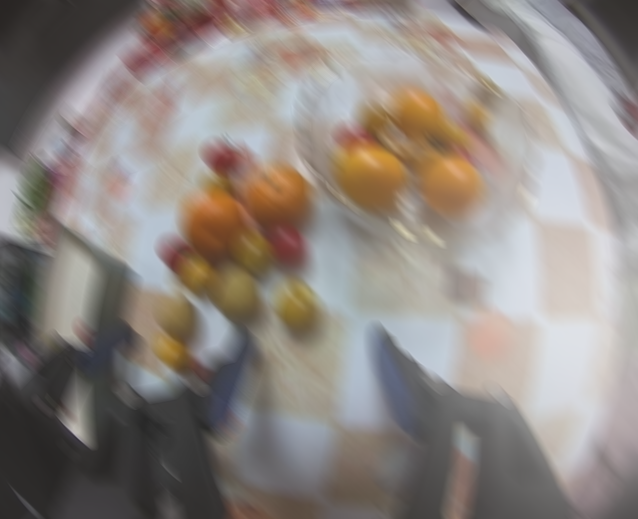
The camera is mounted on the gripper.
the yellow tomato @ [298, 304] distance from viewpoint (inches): 5
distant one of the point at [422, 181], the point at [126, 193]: point at [126, 193]
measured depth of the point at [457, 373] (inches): 4
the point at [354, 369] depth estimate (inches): 5
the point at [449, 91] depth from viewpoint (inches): 5
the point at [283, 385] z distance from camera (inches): 5
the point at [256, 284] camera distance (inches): 5
